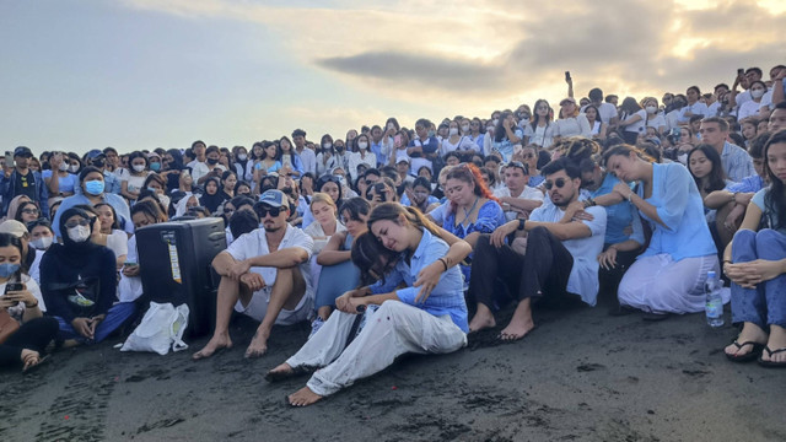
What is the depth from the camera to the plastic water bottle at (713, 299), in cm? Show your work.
Edge pixels: (713, 270), (713, 327)
Physical size across the view ≈ 39.1 cm
Size in the image = 327 - 270 = 57 px
Focal length ≈ 540 px
Distance from the camera = focal length × physical size / size in the image = 540 × 39.1 / 57 = 370.4 cm
